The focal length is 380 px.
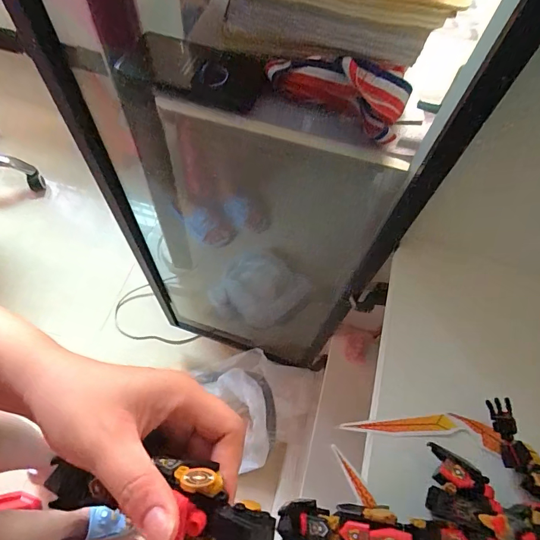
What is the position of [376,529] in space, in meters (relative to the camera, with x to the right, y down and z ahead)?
(0.073, 0.179, 0.265)

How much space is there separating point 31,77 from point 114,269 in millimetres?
772

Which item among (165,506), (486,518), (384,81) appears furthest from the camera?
(384,81)

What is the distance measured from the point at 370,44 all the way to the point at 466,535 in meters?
0.414

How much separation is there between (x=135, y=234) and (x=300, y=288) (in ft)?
1.933

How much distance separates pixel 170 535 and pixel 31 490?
989 mm

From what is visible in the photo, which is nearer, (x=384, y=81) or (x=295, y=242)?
(x=384, y=81)

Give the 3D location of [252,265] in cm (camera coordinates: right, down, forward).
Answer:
(-5.2, -1.3, 113.5)

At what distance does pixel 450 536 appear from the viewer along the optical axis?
0.260 metres

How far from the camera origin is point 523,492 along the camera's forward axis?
0.300m

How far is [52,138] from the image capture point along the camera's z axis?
137.6 cm

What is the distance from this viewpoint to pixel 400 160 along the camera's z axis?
367mm

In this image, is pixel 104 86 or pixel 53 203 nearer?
pixel 104 86

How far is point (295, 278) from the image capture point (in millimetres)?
1102

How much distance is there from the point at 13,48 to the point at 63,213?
61.2cm

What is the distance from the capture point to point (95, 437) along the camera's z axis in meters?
0.169

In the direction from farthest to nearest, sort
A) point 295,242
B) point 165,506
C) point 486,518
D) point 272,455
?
point 295,242 → point 272,455 → point 486,518 → point 165,506

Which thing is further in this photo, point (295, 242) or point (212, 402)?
point (295, 242)

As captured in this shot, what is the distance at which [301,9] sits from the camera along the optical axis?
0.365 metres

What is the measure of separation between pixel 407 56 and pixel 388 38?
2.9cm

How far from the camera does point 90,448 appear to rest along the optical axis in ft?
0.552

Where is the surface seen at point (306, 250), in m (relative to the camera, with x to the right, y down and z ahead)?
(0.101, -0.053, 1.055)

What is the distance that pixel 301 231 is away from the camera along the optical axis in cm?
102.9
